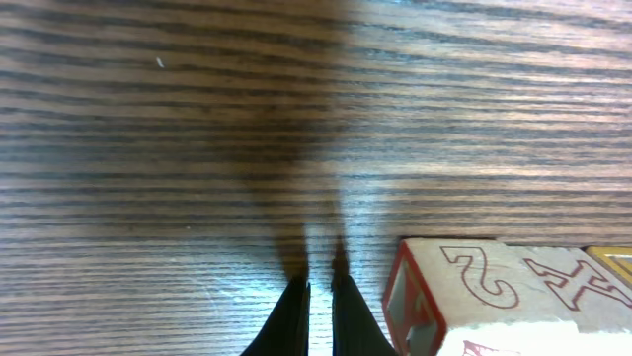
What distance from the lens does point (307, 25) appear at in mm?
62

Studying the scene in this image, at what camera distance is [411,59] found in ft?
0.22

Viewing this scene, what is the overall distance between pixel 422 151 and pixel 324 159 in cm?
2.4

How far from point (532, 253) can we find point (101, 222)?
0.390ft

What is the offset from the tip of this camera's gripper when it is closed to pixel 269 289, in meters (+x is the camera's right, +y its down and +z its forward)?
(-0.014, -0.001, 0.001)

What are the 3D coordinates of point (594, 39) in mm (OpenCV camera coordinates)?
(60, -30, 69)

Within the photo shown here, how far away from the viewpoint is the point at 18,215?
0.08 m

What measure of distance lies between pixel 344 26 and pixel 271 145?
0.097 feet

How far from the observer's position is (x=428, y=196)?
0.09 metres

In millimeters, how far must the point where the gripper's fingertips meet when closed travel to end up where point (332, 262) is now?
11

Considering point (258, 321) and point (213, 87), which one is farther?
point (258, 321)

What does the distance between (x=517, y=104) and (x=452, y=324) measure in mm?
52

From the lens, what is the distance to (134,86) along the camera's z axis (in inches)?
2.56

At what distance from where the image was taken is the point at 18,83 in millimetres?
63

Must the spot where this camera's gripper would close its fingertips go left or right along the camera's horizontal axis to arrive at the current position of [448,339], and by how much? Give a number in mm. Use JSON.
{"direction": "right", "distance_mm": 28}

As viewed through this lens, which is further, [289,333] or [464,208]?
[464,208]

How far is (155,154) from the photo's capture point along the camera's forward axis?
0.237ft

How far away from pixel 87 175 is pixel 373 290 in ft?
0.28

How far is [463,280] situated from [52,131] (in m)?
0.10

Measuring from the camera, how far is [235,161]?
0.07 metres

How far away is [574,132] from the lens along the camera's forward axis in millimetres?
79

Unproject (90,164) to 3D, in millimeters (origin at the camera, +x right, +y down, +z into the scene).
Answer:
(-52, -3, 72)

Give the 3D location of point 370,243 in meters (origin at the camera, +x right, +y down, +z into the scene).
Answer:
(0.015, 0.018, 0.091)

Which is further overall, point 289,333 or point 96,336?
point 96,336
